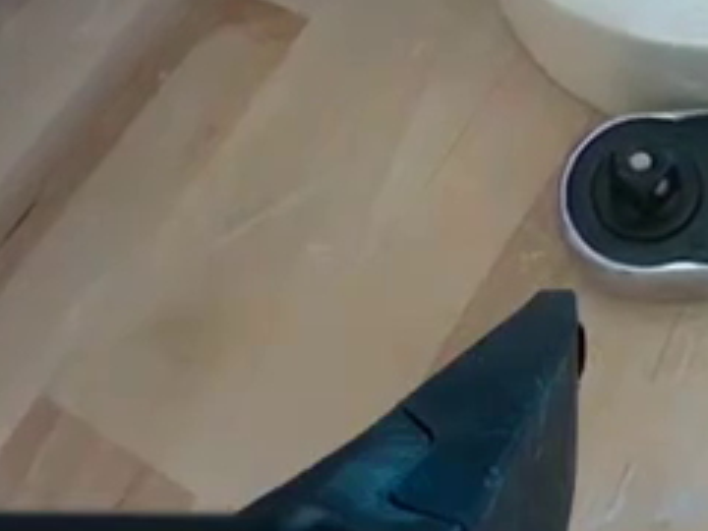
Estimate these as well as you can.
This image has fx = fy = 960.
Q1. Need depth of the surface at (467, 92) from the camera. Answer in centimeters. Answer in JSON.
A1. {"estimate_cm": 21.3}

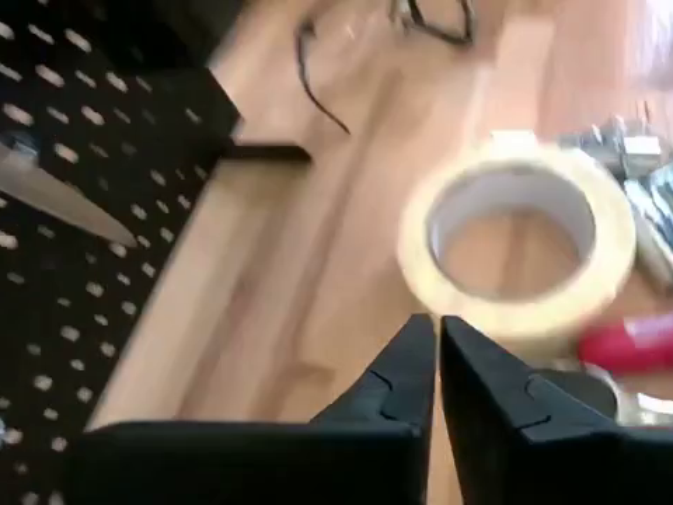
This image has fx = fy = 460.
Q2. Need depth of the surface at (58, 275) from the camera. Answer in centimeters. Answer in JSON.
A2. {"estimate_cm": 23.9}

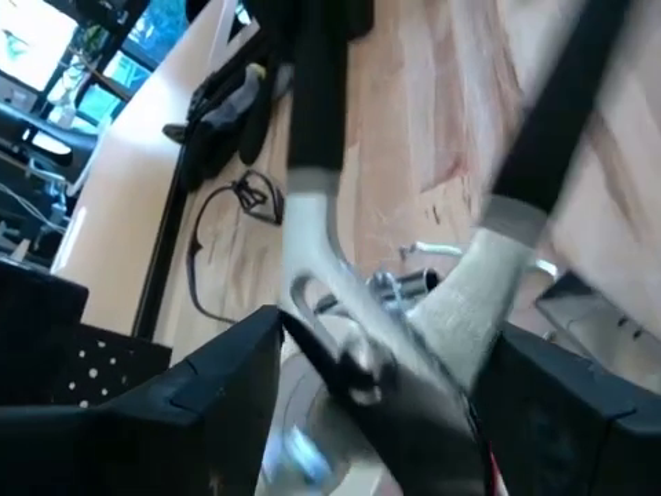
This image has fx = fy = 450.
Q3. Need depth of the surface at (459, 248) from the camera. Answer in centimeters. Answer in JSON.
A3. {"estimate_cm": 26.3}

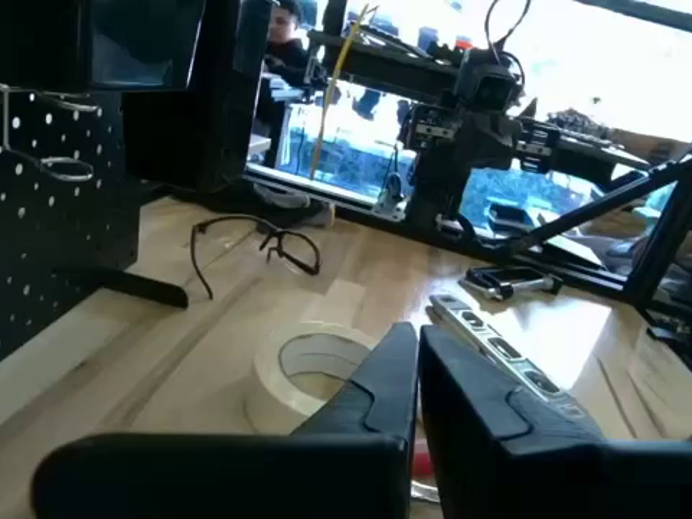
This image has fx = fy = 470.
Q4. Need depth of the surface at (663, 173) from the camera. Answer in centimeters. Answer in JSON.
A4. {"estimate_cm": 68.3}

